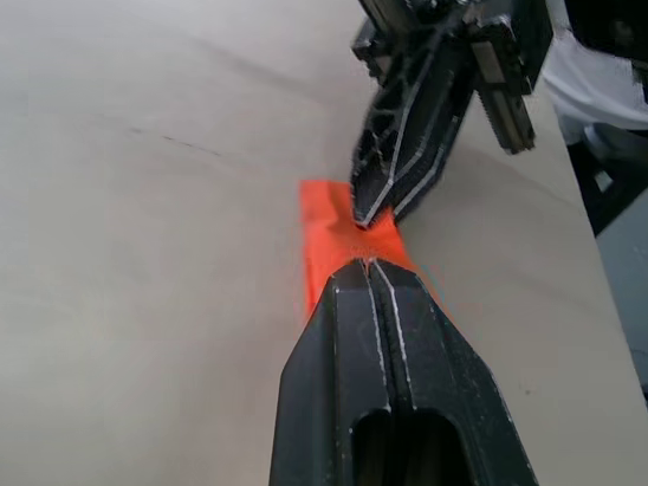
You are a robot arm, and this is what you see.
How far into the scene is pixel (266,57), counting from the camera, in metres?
0.229
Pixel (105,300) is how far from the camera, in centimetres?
12.3
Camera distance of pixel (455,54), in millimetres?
156
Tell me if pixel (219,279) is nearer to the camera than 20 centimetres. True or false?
true
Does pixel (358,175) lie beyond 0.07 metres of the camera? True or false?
true
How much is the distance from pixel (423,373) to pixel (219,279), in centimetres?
8.9
